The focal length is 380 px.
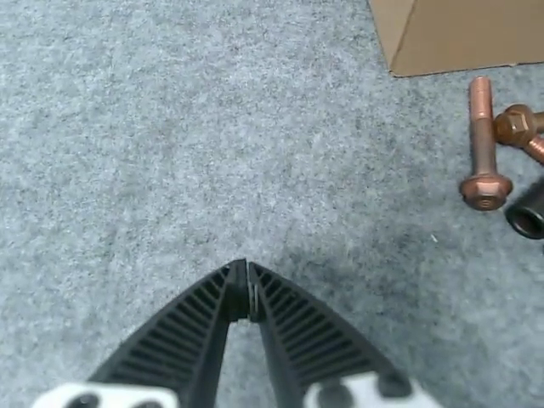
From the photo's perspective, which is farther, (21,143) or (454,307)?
(21,143)

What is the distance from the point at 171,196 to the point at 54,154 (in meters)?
0.069

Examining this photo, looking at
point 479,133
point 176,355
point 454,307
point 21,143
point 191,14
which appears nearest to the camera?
point 176,355

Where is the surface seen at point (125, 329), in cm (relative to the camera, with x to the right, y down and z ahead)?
(-6.3, 5.4, 16.6)

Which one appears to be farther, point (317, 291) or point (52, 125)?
point (52, 125)

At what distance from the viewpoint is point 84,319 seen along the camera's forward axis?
0.168m

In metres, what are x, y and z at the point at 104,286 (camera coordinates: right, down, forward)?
(-0.075, 0.037, 0.174)

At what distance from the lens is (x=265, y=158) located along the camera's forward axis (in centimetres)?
19.6

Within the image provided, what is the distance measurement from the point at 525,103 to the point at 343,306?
14.6 centimetres

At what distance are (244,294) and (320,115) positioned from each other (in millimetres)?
121

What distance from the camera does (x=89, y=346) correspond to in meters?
0.164

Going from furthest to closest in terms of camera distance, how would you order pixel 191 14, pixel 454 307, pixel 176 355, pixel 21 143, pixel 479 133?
1. pixel 191 14
2. pixel 21 143
3. pixel 479 133
4. pixel 454 307
5. pixel 176 355

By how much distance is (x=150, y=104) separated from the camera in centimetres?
21.2

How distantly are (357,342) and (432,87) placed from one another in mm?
167

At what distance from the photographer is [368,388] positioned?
77 mm

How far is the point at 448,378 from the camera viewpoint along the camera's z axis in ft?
0.503

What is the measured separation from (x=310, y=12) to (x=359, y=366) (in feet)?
0.708

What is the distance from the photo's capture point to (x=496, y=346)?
15.7 cm

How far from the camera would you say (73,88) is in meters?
0.219

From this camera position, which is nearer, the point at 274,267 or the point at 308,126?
the point at 274,267

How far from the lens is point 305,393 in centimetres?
7.8

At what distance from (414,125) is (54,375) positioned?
203 millimetres

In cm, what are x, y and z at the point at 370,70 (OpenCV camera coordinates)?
(5.6, -7.5, 21.6)
